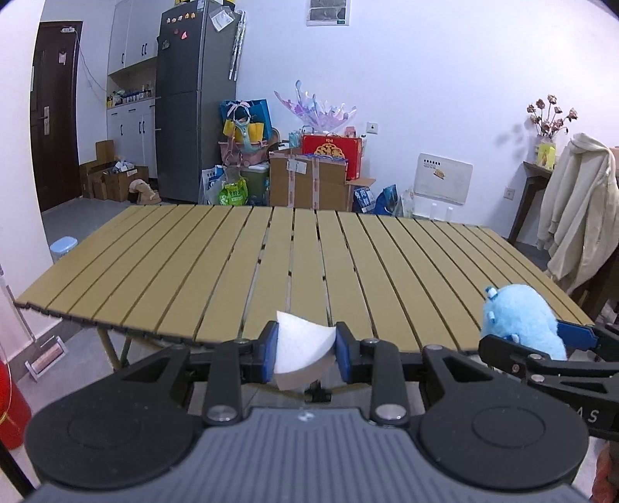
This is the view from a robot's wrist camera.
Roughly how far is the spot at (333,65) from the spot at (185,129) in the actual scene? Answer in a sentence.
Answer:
Measured in 3D, the distance from the spot at (333,65) to the spot at (185,129) is 1.31 m.
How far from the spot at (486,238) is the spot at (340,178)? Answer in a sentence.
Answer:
The distance separating the spot at (340,178) and the spot at (486,238) is roughly 1.12 m.
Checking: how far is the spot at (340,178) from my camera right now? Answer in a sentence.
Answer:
From the lens, the spot at (340,178) is about 1.74 m away.
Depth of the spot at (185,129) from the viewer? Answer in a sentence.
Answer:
Looking through the camera, the spot at (185,129) is about 2.04 m away.
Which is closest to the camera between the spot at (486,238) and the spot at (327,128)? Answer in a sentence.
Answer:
The nearer to the camera, of the spot at (486,238) and the spot at (327,128), is the spot at (486,238).
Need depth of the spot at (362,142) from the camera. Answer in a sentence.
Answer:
Measured from the camera, the spot at (362,142) is 1.87 m away.
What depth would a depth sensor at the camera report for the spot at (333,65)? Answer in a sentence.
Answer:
Seen from the camera, the spot at (333,65) lies at a depth of 1.96 m.
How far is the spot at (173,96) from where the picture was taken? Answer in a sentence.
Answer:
The z-distance from the camera to the spot at (173,96) is 1.94 m.
